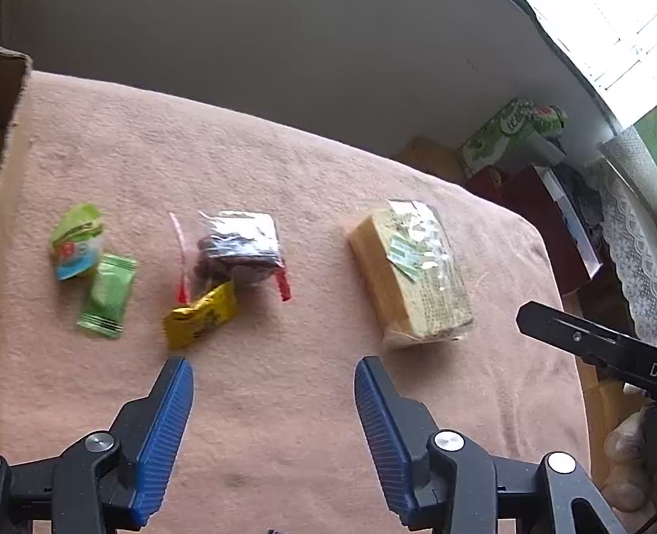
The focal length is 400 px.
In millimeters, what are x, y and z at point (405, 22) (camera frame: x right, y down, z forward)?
(164, -467, 654)

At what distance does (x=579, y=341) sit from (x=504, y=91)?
2.860 feet

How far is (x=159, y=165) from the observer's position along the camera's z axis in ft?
0.801

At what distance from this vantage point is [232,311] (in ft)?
0.743

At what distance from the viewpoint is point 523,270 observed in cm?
45.0

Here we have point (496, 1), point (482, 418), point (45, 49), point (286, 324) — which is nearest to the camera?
point (286, 324)

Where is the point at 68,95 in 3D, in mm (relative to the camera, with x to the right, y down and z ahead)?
(-185, -127, 223)

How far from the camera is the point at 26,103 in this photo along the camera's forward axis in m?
0.150

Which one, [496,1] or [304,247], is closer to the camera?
[304,247]

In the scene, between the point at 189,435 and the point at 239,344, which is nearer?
the point at 189,435

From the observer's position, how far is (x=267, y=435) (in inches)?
8.15

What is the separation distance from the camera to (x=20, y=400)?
14.2cm

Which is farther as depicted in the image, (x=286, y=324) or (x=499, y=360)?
(x=499, y=360)

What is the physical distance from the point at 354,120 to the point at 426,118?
18.3 cm

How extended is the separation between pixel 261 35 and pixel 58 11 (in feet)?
1.281

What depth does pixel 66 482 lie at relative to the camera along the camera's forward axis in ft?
0.182

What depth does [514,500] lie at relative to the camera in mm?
62

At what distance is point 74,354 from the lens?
0.168 m

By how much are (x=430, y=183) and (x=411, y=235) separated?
0.484 ft

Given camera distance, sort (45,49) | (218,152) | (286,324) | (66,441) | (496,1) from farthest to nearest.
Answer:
(496,1)
(45,49)
(218,152)
(286,324)
(66,441)

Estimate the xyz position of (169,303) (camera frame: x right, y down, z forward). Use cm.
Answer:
(-8.9, 2.1, 20.9)

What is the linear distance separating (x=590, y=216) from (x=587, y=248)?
236 millimetres

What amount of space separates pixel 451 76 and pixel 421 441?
890 millimetres
